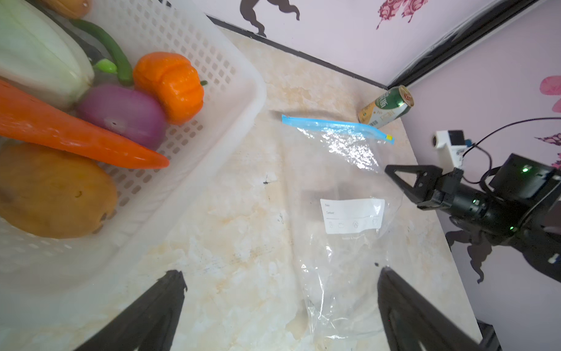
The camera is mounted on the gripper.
the spot at pixel (403, 314) distance from lens:
79 mm
farther target (the spot at pixel (271, 145), the spot at pixel (135, 280)):
the spot at pixel (271, 145)
the spot at pixel (36, 342) depth estimate:
173 mm
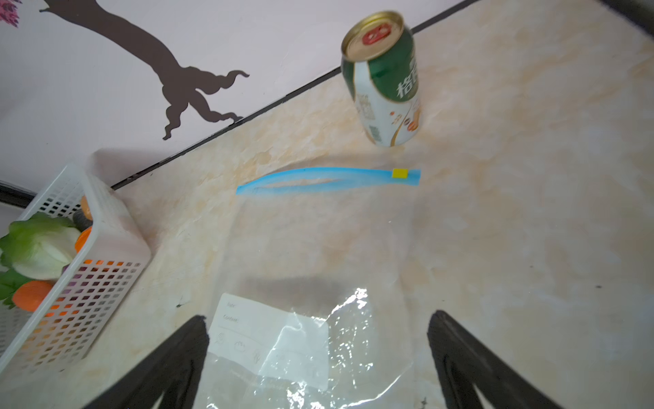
the spot at pixel (120, 362) distance from lens:
329 mm
farther target (the spot at pixel (354, 353), the spot at pixel (276, 58)):
the spot at pixel (276, 58)
the spot at pixel (117, 164) depth estimate:
568 mm
